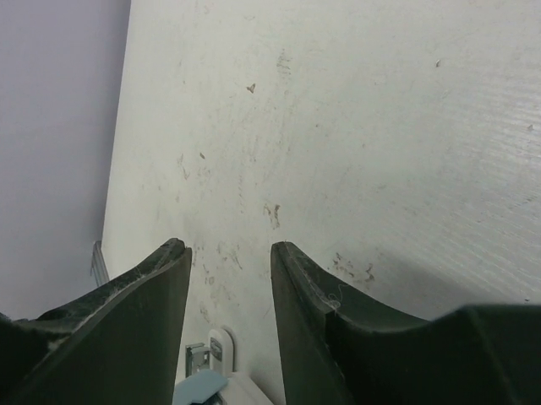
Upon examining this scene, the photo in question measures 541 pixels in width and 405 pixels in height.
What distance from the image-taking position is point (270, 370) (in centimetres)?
23.8

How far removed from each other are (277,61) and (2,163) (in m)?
0.613

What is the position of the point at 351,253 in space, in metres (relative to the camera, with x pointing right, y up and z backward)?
(0.040, -0.025, -0.187)

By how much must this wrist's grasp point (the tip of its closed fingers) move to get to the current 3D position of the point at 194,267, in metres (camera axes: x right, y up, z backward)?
(-0.055, -0.043, -0.192)

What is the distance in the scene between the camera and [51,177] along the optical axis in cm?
67.0

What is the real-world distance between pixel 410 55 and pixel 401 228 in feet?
0.245

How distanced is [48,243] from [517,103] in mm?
813

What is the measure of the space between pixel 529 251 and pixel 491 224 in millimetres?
14

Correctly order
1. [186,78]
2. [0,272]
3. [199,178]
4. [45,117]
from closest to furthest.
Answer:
[199,178]
[186,78]
[45,117]
[0,272]

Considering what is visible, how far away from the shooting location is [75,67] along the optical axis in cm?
61.3

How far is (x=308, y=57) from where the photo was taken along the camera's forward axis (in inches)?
8.55

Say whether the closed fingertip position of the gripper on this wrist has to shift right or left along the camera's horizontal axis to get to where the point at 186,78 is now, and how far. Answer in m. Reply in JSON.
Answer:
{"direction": "left", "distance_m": 0.071}

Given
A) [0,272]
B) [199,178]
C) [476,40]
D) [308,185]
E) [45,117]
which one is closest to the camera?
[476,40]

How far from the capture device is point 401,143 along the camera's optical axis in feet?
0.541

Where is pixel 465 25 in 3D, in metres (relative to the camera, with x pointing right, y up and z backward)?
(0.073, 0.067, -0.144)

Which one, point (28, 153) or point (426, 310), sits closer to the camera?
point (426, 310)

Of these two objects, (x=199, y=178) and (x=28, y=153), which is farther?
(x=28, y=153)

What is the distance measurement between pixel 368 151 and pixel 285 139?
0.067 m

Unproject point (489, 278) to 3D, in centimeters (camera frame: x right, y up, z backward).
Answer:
(7.6, -2.6, -13.5)

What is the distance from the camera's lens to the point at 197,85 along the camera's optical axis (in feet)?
1.143

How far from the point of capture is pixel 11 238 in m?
0.677

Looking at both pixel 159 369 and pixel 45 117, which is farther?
pixel 45 117

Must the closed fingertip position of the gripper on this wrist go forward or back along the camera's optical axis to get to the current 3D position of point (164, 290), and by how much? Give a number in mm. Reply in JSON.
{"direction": "back", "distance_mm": 49}

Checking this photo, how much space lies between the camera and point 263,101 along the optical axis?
255mm

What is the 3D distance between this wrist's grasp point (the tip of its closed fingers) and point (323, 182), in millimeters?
77

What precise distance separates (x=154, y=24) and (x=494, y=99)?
45.8cm

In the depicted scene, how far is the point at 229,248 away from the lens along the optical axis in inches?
11.35
